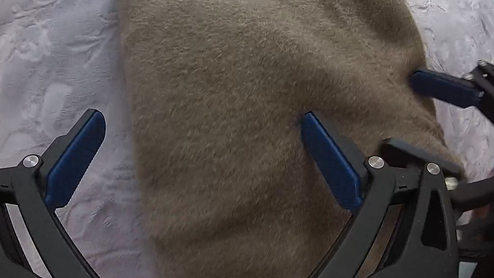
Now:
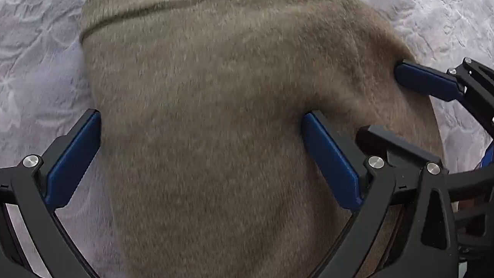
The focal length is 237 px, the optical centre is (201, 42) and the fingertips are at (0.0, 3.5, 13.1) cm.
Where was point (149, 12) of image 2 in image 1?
out of view
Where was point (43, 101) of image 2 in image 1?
[75, 32]
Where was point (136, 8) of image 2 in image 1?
out of view
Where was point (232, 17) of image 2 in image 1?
out of view
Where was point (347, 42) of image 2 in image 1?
out of view
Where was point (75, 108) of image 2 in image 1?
[103, 35]
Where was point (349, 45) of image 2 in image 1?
out of view
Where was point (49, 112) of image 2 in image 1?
[79, 40]
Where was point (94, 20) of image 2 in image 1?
out of view
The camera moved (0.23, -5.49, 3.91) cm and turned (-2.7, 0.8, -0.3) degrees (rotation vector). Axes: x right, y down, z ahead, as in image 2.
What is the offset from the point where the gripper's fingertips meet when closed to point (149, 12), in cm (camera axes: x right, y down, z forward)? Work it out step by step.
Same point in image 1: out of view, so can't triangulate
Estimated depth ≈ 12.0 cm
Right of the camera = (x - centre x) * depth / focal length = (149 - 201) * 12.0 / 237 = -2.6 cm
Down from the camera = (y - centre y) * depth / focal length = (12 - 42) * 12.0 / 237 = -1.5 cm
From the fingertips = (right, down, depth) - fingertips = (-2.6, -1.5, 12.0) - (0.0, 3.5, 13.1) = (-2.6, -5.0, -1.1) cm
Would the fingertips close on that exact spot? no
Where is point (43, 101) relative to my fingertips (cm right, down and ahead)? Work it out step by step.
Same point in image 1: (75, 32)
Lens distortion: too large to triangulate
Estimated depth ≈ 12.5 cm
Right of the camera ≈ -10.3 cm
Down from the camera ≈ 3.8 cm
From the fingertips = (right, down, depth) - fingertips = (-10.3, 3.8, 12.5) - (0.0, 3.5, 13.1) = (-10.3, 0.3, -0.6) cm
Would the fingertips close on that exact spot? no
